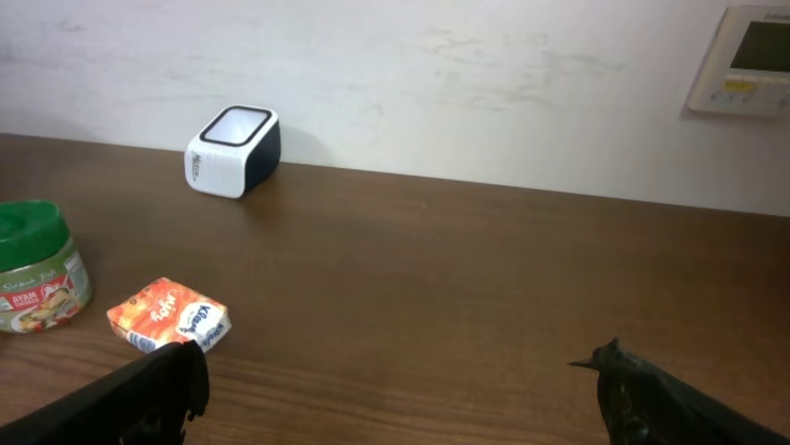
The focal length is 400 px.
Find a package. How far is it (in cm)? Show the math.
Pixel: (168, 314)
Endpoints: (108, 315), (227, 315)
Size in the image = 227 - 108 = 119 px
Actual size ≈ 8.8 cm
Distance from the camera = focal length * actual size / size in the image = 400 * 8.8 / 119 = 29.6 cm
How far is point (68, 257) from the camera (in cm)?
31.1
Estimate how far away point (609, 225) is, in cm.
53.0
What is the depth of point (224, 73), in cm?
58.3
